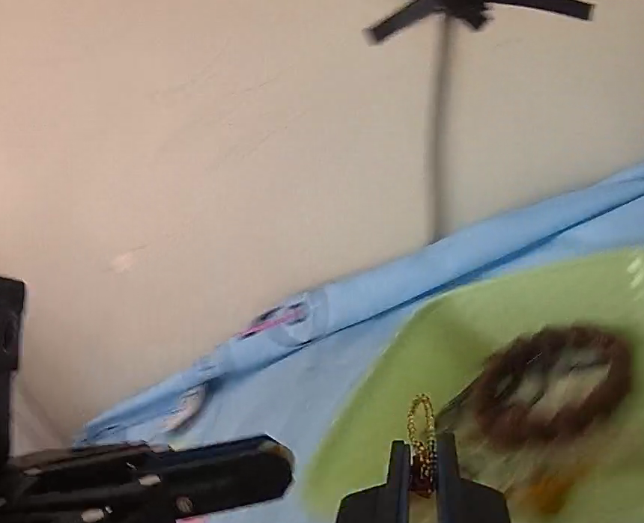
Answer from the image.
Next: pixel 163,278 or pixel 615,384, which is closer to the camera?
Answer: pixel 615,384
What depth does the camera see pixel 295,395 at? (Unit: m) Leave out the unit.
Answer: 0.408
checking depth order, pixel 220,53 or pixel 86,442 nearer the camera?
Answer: pixel 220,53
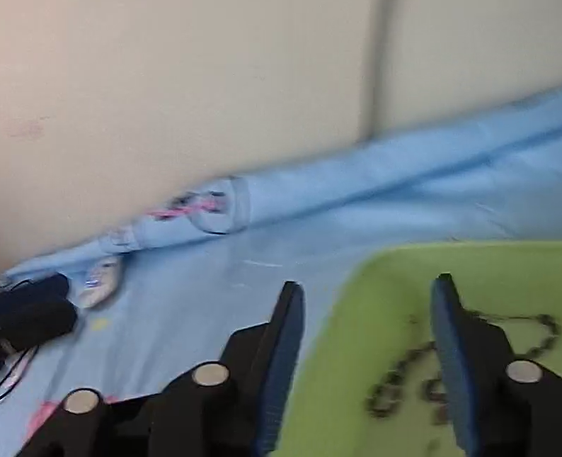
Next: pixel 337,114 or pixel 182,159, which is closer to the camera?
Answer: pixel 337,114
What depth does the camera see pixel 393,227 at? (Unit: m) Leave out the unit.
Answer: 0.336
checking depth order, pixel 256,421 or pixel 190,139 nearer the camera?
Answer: pixel 256,421
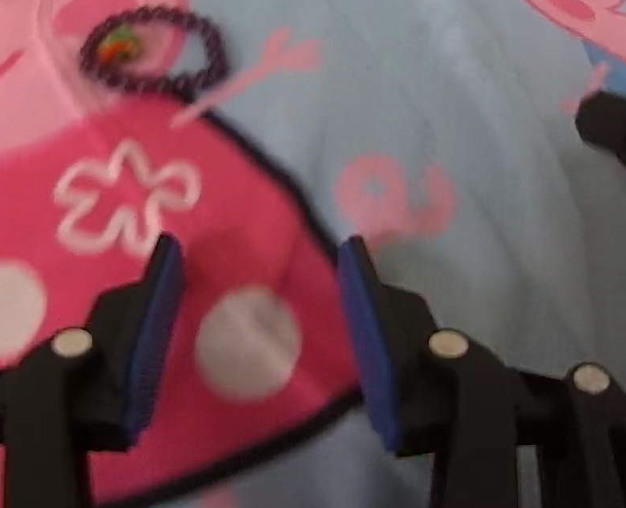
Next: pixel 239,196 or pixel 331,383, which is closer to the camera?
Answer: pixel 331,383
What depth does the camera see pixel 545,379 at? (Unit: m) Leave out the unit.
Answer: 0.083
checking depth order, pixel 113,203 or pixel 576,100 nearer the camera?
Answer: pixel 113,203
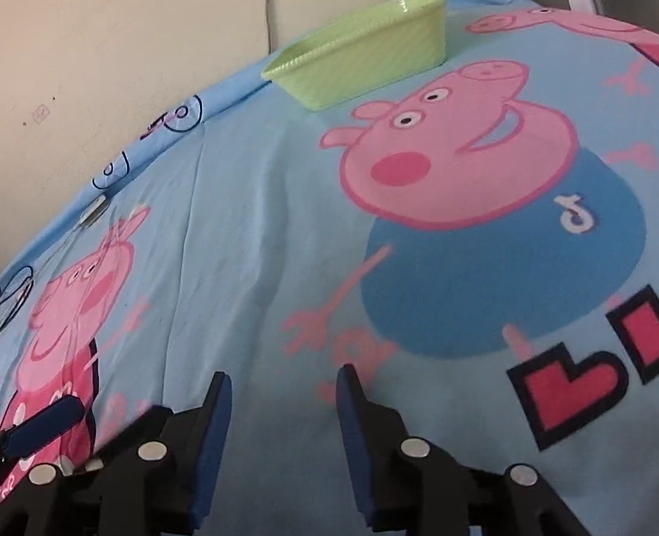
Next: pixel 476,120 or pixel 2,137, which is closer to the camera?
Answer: pixel 476,120
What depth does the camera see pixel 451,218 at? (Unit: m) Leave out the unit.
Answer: 0.147
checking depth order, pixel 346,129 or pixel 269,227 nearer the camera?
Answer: pixel 269,227
